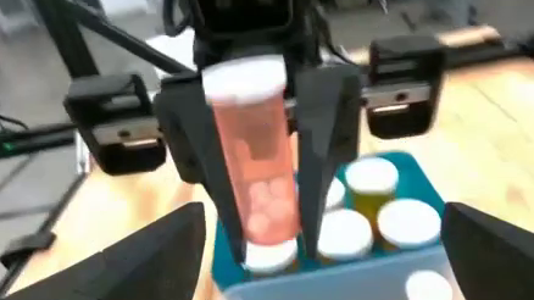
**Looking from the camera, on which side of the white cap at (409,218) would you find the pink medicine bottle at (243,82), right or left?**
left

**Suppose a cable pulls the pink medicine bottle at (243,82) and the white cap at (409,218) toward the lens at the same speed. Does the white cap at (409,218) arrive first?**
no

**Taking image rows numbered from the top, is the row of the pink medicine bottle at (243,82) minus the row of the white cap at (409,218) negative or positive?**
negative

**Suppose a bug flipped the camera feed horizontally. Would the pink medicine bottle at (243,82) then show up to the left or right of the white cap at (409,218)?**
right

